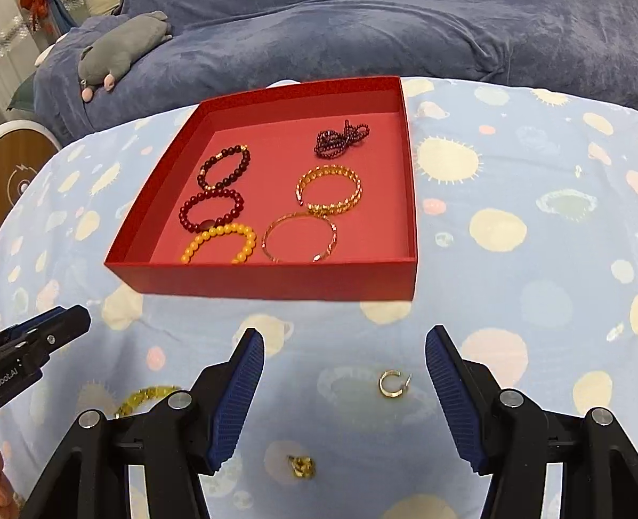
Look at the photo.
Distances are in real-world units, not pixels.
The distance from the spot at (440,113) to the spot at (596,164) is 7 in.
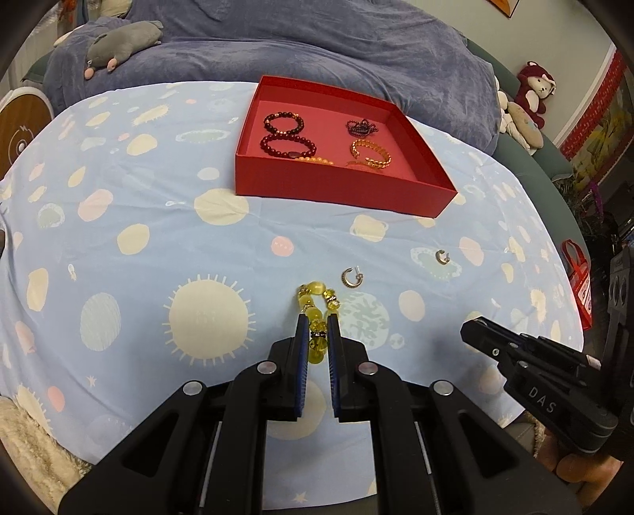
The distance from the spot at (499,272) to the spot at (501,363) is 9 in.
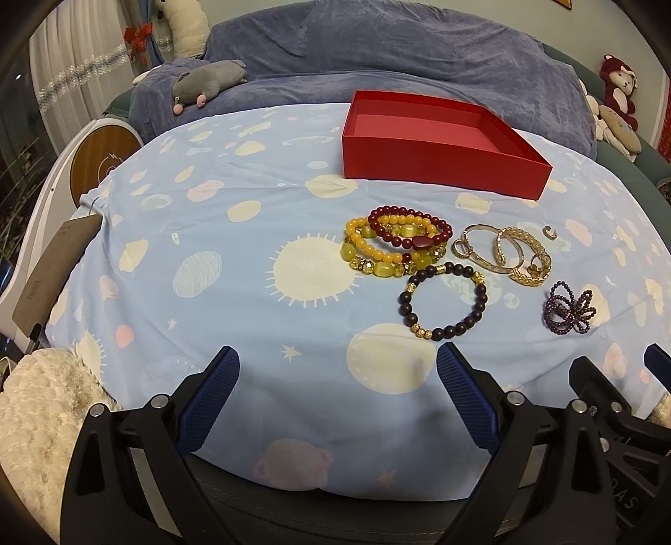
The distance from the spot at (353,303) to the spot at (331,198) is 5 in.
